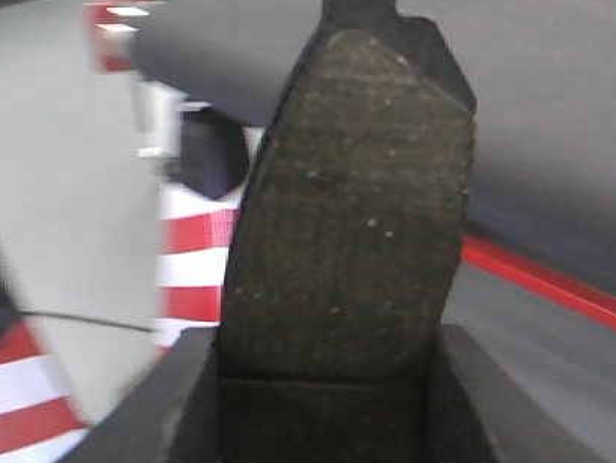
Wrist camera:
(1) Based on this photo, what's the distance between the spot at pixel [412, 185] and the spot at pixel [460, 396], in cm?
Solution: 3.5 centimetres
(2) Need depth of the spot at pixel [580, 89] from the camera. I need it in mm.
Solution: 699 millimetres
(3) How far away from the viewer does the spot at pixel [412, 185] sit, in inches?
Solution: 4.6 inches
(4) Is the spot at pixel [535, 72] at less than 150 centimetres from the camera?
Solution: yes
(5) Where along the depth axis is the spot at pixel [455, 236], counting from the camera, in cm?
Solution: 11.7 centimetres
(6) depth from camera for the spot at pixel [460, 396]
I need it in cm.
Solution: 9.6 centimetres
